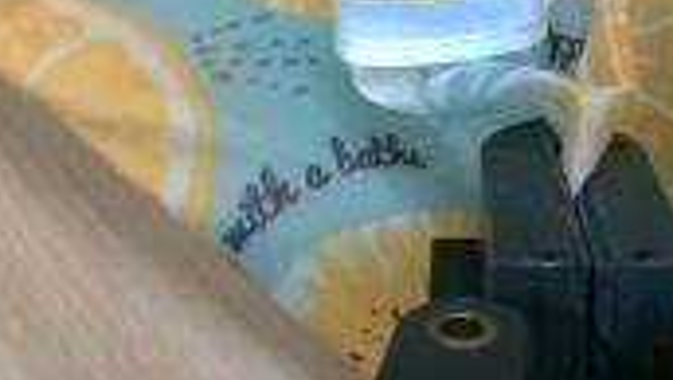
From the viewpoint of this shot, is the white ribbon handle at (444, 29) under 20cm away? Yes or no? Yes
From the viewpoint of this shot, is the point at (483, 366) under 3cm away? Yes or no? No
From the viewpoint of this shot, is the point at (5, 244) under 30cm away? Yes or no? Yes
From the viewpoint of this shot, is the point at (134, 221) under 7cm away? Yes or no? No
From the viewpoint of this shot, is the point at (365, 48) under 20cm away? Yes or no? Yes
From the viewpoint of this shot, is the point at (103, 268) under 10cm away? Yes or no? No
